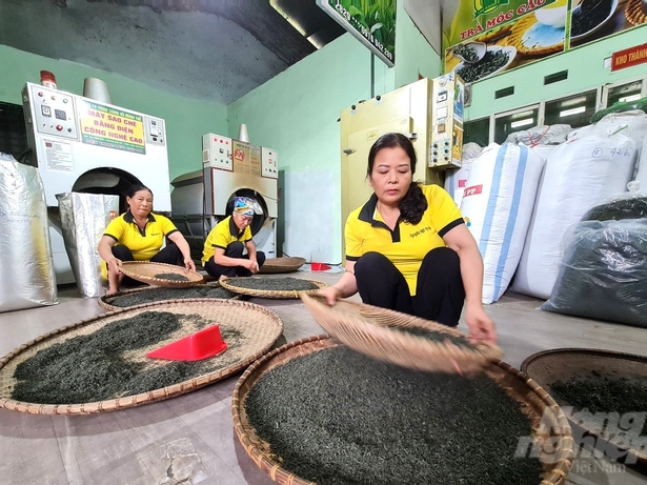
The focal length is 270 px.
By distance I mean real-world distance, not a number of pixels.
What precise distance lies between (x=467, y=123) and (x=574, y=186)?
253cm

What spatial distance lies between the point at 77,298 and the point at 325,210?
2312 mm

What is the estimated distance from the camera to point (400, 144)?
0.88m

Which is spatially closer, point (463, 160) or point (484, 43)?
point (463, 160)

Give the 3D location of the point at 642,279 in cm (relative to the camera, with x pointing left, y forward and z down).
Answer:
(-130, 117, 15)

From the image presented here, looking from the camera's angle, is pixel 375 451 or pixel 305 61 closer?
pixel 375 451

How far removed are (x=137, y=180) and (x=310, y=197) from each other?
179 cm

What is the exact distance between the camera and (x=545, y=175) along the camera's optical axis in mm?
1690

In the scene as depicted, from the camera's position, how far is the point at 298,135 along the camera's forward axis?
3.41m

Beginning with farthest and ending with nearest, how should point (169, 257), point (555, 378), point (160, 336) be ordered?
point (169, 257)
point (160, 336)
point (555, 378)

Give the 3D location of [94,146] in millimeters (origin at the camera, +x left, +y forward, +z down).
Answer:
(1838, 2120, -764)

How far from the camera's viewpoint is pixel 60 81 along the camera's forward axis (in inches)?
114

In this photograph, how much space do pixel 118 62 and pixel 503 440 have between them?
14.6 feet

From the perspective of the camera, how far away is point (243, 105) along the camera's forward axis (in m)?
4.10

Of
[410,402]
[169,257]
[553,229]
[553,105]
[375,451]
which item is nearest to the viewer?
[375,451]

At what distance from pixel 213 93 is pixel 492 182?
154 inches

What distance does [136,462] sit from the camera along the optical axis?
47 centimetres

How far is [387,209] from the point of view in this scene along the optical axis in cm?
100

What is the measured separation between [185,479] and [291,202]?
3.27 meters

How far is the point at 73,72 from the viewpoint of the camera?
2.98 m

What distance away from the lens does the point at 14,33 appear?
2469 mm

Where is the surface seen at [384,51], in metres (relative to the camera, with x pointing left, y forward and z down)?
(-0.52, 2.39, -1.66)

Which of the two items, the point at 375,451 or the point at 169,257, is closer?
the point at 375,451
